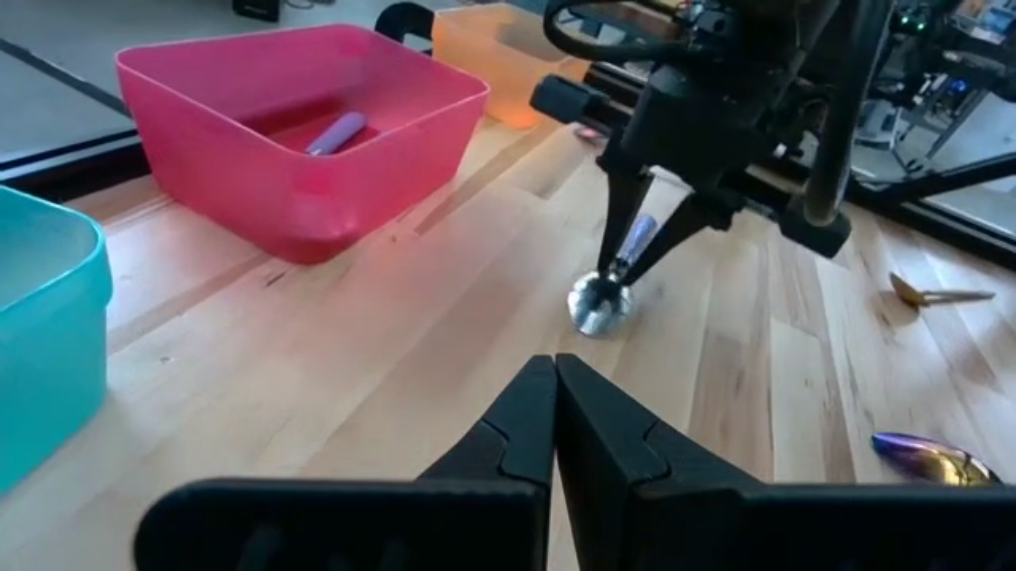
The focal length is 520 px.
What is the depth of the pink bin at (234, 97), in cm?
29.8
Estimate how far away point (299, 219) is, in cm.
23.9
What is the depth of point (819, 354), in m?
0.335
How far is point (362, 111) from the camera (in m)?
0.400
